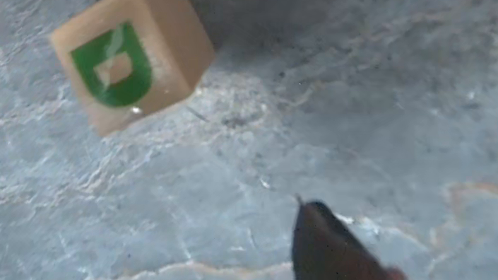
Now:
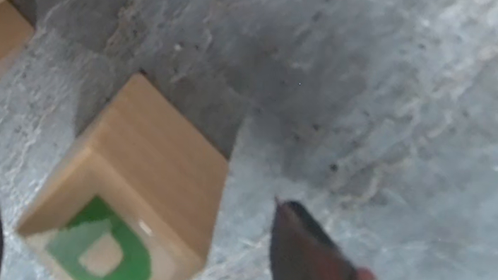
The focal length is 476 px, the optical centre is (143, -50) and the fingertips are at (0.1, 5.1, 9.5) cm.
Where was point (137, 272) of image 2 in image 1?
[138, 87]
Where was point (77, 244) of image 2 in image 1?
[97, 56]
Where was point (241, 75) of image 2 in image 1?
out of view
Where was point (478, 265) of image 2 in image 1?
[362, 174]
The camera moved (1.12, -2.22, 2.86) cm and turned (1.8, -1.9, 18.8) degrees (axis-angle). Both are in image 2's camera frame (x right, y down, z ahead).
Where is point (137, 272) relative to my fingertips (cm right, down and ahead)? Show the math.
In image 1: (138, 87)
Lens distortion: small
Without the rotation = (138, 87) rotated by (-1.8, 1.9, -18.8) degrees = (201, 95)
Shift in y = 95 − 272 = -177 px
Pixels from centre = 95 − (-50) = 145 px
Depth = (focal length × move down − pixels from centre × move ahead) ÷ shift = (476 × (-2.22) − 145 × 2.86) ÷ (-177) = (-1056.72 − 414.7) ÷ (-177) = -1471.42 ÷ (-177) = 8.3 cm
Right of the camera ≈ -0.1 cm
Down from the camera ≈ 5.3 cm
From the fingertips = (right, down, depth) − fingertips = (-0.1, 5.3, 8.3) − (0.1, 5.1, 9.5) = (-0.2, 0.2, -1.2) cm
If I closed now, would that point be between the fingertips? yes
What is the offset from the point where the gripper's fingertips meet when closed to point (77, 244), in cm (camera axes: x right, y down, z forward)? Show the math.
In image 1: (97, 56)
Lens distortion: small
Without the rotation = (97, 56) rotated by (-1.8, 1.9, -18.8) degrees = (152, 78)
Shift in y = 78 − 244 = -166 px
Pixels from centre = 78 − (-50) = 128 px
Depth = (focal length × move down − pixels from centre × move ahead) ÷ shift = (476 × (-2.22) − 128 × 2.86) ÷ (-166) = (-1056.72 − 366.08) ÷ (-166) = -1422.8 ÷ (-166) = 8.6 cm
Right of the camera ≈ -1.2 cm
Down from the camera ≈ 5.0 cm
From the fingertips = (right, down, depth) − fingertips = (-1.2, 5.0, 8.6) − (0.1, 5.1, 9.5) = (-1.3, -0.1, -0.9) cm
If I closed now, would that point be between the fingertips? yes
